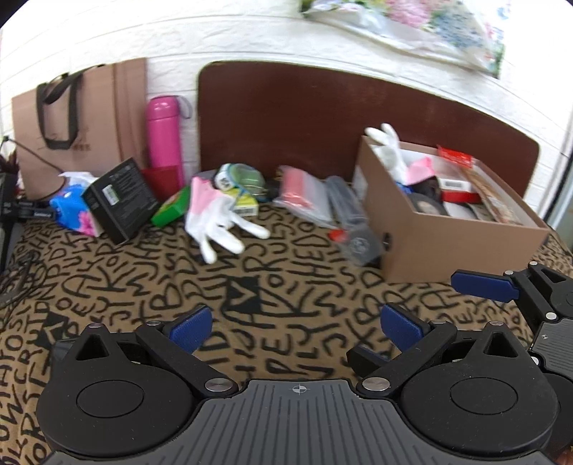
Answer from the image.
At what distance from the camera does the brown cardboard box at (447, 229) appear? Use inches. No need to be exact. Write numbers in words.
Eleven inches.
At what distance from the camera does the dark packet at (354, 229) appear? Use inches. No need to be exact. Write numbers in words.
Fifteen inches.
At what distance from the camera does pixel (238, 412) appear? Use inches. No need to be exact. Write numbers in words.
Two inches.
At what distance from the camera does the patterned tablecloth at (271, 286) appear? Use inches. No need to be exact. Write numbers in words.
Thirteen inches.
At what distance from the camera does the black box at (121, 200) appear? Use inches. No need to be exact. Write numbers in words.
Thirteen inches.
